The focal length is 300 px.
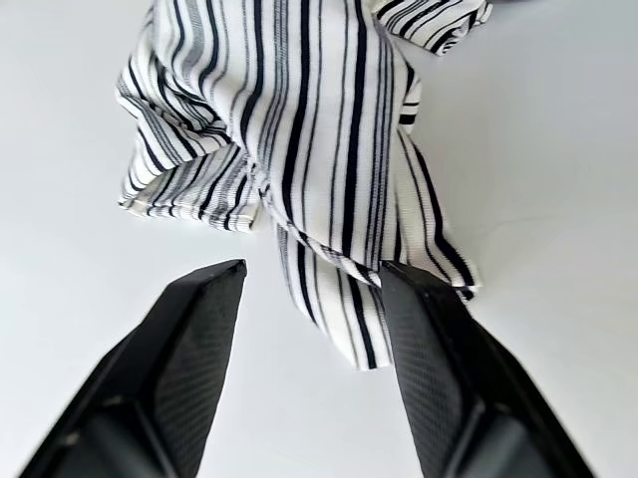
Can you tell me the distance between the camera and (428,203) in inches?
5.23

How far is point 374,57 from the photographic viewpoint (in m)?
0.11

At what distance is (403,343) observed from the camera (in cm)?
8.1

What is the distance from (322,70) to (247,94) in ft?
0.10

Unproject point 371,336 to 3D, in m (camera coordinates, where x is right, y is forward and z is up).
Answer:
(0.020, 0.123, -0.033)

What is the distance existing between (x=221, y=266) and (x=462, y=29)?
192 mm

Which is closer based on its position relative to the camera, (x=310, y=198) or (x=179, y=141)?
(x=310, y=198)

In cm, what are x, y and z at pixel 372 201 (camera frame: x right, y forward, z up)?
(1.9, 11.4, 2.1)

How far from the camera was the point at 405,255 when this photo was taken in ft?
0.40

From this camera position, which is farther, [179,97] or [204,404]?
[179,97]

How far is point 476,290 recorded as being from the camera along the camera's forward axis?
12.3cm

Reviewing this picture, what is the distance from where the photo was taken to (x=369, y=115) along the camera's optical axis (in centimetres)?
11.6

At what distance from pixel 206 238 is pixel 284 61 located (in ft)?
0.32

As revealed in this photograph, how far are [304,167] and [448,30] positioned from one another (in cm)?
13.7

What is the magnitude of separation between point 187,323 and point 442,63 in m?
0.19

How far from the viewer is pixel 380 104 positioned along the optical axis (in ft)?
0.38

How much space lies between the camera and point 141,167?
0.18 metres

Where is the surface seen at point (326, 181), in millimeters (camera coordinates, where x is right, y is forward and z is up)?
(2, 114, 28)

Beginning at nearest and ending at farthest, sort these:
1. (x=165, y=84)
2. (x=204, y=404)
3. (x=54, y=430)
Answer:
(x=54, y=430) < (x=204, y=404) < (x=165, y=84)

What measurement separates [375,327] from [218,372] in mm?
65

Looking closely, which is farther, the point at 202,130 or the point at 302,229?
the point at 202,130

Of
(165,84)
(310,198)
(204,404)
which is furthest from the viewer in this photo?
(165,84)

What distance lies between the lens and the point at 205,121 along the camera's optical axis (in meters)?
0.17
